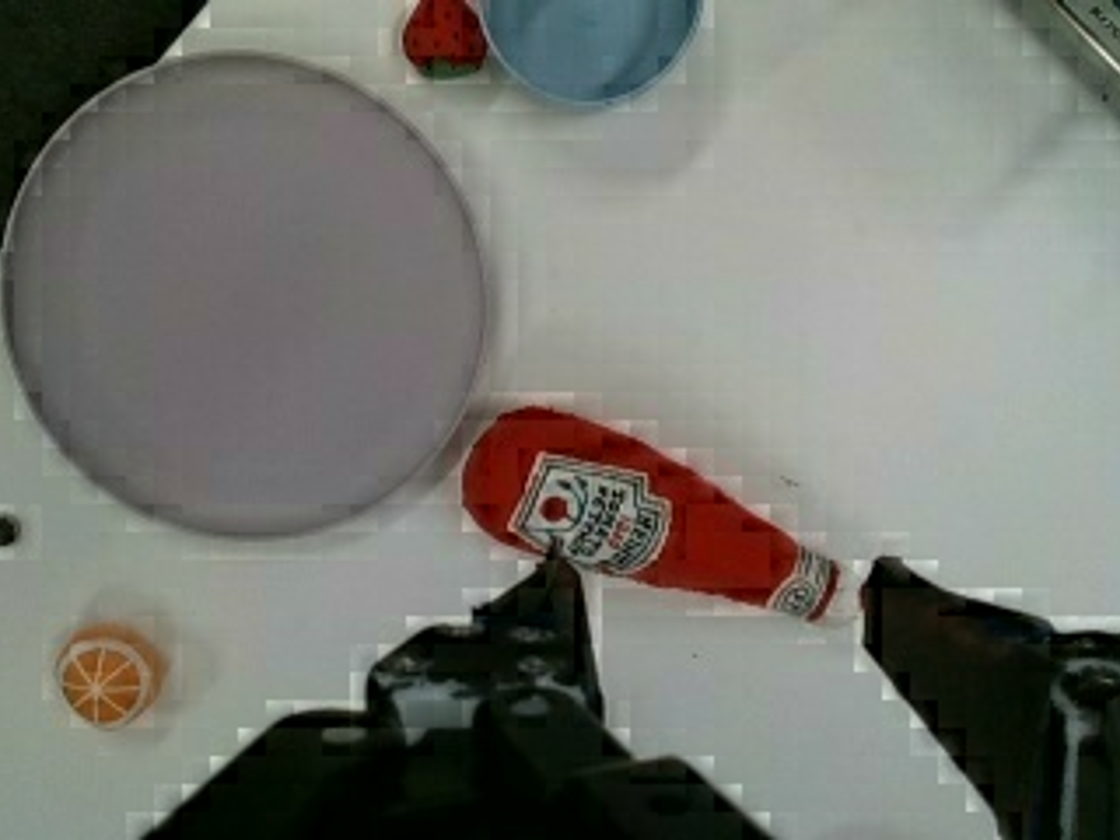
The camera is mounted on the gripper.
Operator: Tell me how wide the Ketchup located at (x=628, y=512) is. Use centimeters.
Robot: 6.4 cm.
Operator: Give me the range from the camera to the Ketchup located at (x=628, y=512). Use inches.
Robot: 20.9 in.
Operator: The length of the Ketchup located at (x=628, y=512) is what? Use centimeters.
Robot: 20.0 cm.
